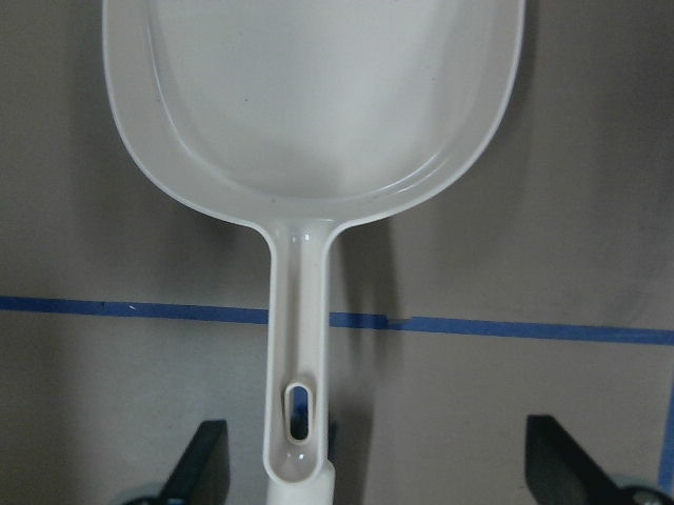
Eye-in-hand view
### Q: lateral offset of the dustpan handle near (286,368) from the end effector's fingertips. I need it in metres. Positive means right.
-0.037

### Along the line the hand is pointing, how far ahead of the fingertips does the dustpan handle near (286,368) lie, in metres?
0.072

